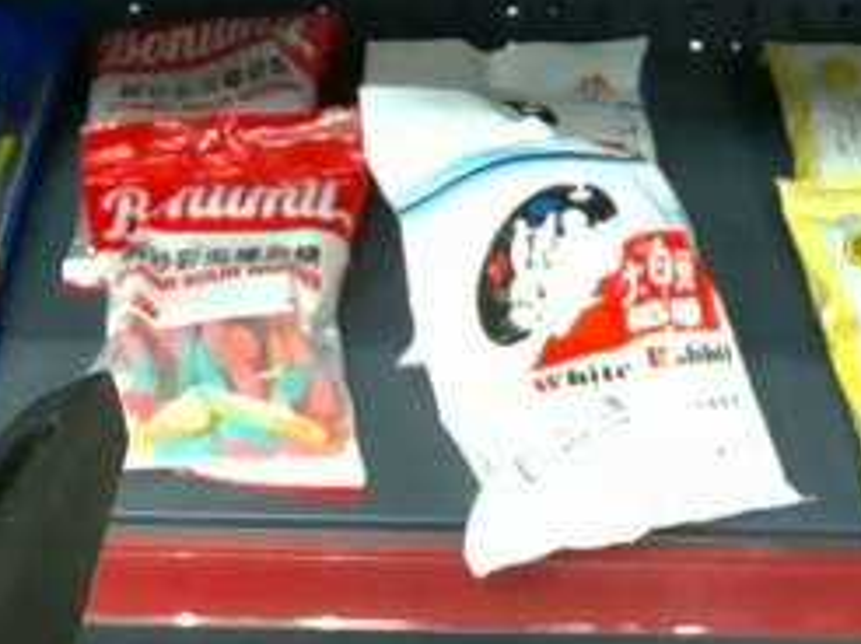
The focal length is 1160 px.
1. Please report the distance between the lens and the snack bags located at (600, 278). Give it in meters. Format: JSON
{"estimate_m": 0.452}
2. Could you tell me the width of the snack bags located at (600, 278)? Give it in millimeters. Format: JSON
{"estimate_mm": 117}
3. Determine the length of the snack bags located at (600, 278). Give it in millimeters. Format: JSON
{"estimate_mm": 176}
